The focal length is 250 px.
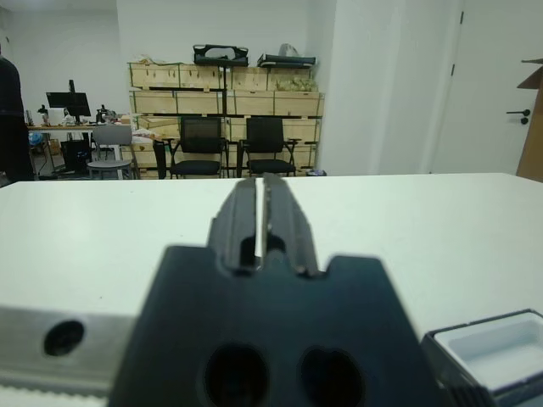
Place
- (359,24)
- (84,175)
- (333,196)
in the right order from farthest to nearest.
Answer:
(84,175)
(359,24)
(333,196)

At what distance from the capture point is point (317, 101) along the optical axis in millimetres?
2646

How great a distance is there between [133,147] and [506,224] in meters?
2.65

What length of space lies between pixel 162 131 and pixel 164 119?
0.11 m

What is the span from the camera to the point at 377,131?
2.66m

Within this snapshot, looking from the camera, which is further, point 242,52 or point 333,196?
point 242,52

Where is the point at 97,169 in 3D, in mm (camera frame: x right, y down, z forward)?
(-1358, -303, 2105)

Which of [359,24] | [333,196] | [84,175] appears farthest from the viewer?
[84,175]

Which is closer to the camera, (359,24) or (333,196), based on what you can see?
(333,196)

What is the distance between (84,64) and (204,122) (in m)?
2.09

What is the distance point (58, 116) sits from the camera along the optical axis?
2684mm

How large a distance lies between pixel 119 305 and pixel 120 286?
3.1 centimetres

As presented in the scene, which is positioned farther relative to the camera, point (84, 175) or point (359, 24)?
point (84, 175)

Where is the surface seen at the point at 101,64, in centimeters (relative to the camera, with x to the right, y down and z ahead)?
(-202.5, -180.4, 318.3)

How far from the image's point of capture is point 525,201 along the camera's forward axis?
0.51 m

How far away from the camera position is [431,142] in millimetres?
2755

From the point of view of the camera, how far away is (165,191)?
555 millimetres

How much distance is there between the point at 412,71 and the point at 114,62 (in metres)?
3.51

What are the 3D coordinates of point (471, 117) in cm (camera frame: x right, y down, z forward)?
(200.4, -82.9, 232.6)

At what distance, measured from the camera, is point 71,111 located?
2.91m

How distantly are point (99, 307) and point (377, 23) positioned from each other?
306.8 centimetres

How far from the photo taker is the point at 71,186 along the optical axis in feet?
1.89

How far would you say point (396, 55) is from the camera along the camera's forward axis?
2.45m
